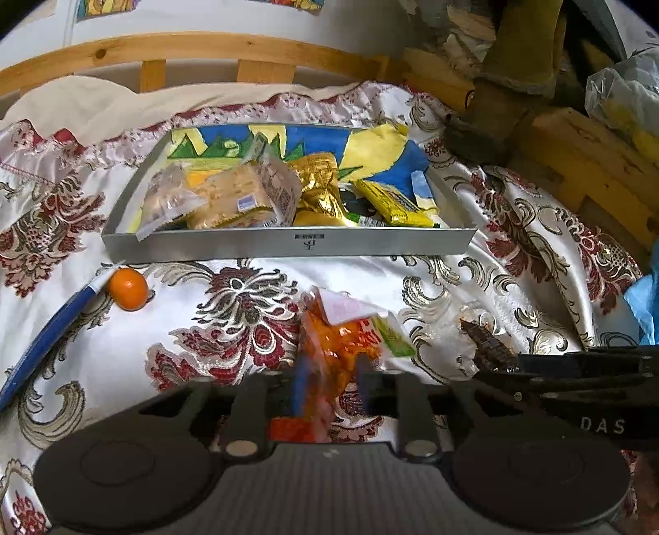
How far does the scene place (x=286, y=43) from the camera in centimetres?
45.8

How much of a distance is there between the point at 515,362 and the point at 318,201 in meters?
0.209

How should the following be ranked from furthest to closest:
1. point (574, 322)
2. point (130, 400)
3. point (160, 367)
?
point (574, 322) > point (160, 367) > point (130, 400)

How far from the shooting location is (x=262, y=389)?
0.087 m

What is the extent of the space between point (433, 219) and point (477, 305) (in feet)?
0.355

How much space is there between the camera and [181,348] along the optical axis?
0.171m

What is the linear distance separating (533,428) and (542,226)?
33.0cm

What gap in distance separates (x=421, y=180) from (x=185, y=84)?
459mm

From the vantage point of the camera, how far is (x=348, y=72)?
0.564 m

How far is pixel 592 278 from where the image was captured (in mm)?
292

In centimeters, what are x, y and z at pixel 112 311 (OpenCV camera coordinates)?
(-17.3, 2.0, 19.5)

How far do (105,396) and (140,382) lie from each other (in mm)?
24

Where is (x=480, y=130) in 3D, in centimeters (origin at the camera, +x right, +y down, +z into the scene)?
(19.8, -20.8, 33.7)

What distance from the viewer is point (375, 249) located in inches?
10.40

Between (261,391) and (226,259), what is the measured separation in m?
0.185

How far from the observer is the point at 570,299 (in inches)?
10.20

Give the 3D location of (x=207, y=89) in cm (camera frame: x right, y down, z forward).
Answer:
(-21.2, -33.5, 41.0)

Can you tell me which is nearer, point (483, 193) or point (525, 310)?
point (525, 310)

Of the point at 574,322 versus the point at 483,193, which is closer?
the point at 574,322

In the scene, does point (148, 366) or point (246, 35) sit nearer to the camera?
point (148, 366)

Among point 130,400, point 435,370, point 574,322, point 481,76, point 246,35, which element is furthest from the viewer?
point 246,35

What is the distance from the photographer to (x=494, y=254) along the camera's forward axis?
1.134 ft

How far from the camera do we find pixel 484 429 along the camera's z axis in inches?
2.43
